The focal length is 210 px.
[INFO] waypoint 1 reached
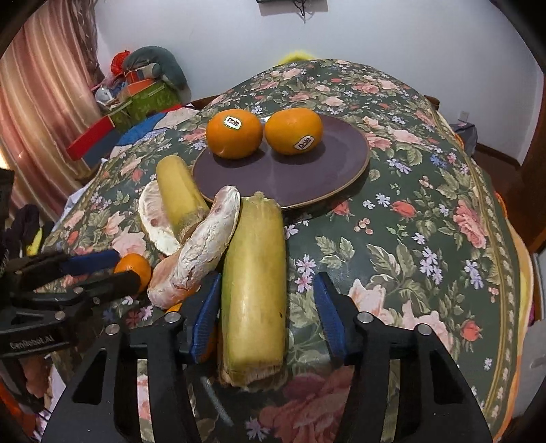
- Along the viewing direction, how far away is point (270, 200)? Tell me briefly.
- The camera sees point (270, 200) at a depth of 0.136 meters.
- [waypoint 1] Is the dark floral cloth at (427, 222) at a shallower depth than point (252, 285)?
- No
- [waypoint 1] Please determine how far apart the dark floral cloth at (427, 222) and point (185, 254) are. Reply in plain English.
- Straight-line distance, the dark floral cloth at (427, 222) to point (185, 254): 0.189 meters.
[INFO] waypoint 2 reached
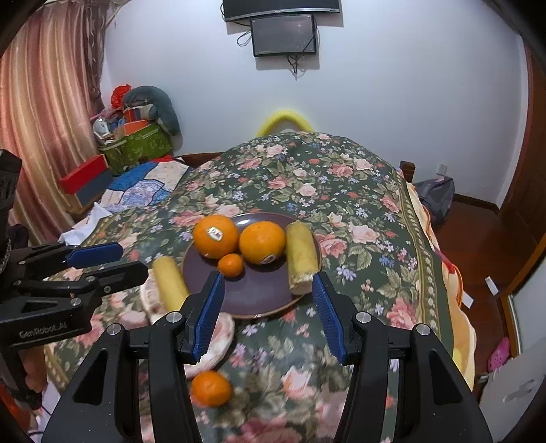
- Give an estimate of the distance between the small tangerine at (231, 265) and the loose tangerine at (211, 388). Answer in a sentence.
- The actual distance between the small tangerine at (231, 265) and the loose tangerine at (211, 388) is close to 0.155 meters.
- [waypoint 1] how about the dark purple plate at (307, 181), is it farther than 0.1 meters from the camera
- Yes
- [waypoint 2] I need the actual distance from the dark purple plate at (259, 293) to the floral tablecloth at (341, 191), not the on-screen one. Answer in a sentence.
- The distance of the dark purple plate at (259, 293) from the floral tablecloth at (341, 191) is about 0.287 meters.
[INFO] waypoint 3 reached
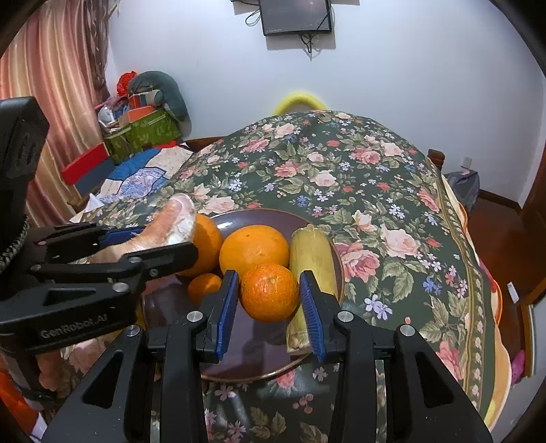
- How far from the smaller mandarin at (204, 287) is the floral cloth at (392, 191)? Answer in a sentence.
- The direct distance between the floral cloth at (392, 191) and the smaller mandarin at (204, 287) works out to 0.300 meters.
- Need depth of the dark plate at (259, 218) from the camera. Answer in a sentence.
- The camera sees the dark plate at (259, 218) at a depth of 0.247 meters.
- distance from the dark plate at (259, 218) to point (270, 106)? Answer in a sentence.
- Measured in 3D, the distance from the dark plate at (259, 218) to point (270, 106) is 1.264 meters.
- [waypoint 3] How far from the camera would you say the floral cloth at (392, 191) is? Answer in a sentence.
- The floral cloth at (392, 191) is at a depth of 0.289 meters.
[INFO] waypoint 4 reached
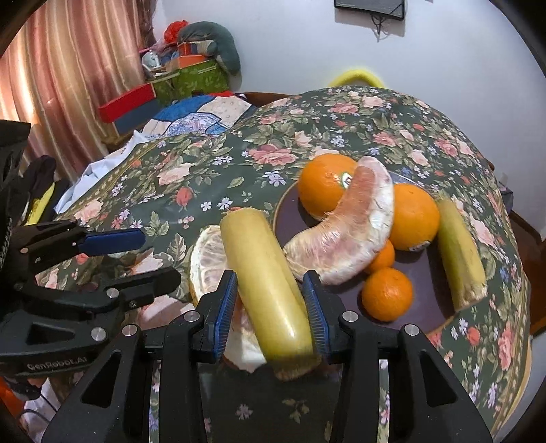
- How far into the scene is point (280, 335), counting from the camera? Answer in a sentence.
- Relative to the camera, point (280, 335) sits at a depth of 0.097 meters.
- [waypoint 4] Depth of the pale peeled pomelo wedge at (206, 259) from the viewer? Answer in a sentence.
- The camera is separated from the pale peeled pomelo wedge at (206, 259) by 0.147 meters.
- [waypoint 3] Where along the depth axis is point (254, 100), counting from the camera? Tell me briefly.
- The depth of point (254, 100) is 1.233 meters.
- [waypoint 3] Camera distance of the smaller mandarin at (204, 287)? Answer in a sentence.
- Along the camera's viewing axis, the smaller mandarin at (204, 287) is 0.169 meters out.
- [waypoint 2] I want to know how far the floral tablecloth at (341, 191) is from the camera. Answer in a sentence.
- The camera sees the floral tablecloth at (341, 191) at a depth of 0.425 meters.
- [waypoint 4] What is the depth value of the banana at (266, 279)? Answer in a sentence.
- The distance between the lens and the banana at (266, 279) is 0.115 meters.
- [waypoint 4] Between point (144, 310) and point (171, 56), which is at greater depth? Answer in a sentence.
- Comparing point (144, 310) with point (171, 56), the object at greater depth is point (171, 56).
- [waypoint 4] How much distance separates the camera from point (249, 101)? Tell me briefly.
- Looking through the camera, point (249, 101) is about 0.821 meters away.
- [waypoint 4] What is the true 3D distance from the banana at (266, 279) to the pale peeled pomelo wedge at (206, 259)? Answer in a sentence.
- The direct distance between the banana at (266, 279) and the pale peeled pomelo wedge at (206, 259) works out to 0.054 meters.
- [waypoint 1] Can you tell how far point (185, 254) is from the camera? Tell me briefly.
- Point (185, 254) appears at a camera distance of 0.104 meters.
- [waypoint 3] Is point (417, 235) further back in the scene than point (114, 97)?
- No
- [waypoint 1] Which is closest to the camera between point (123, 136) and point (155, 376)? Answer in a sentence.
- Between point (123, 136) and point (155, 376), the one closer to the camera is point (155, 376).
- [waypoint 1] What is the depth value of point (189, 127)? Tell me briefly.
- Point (189, 127) lies at roughly 0.329 meters from the camera.
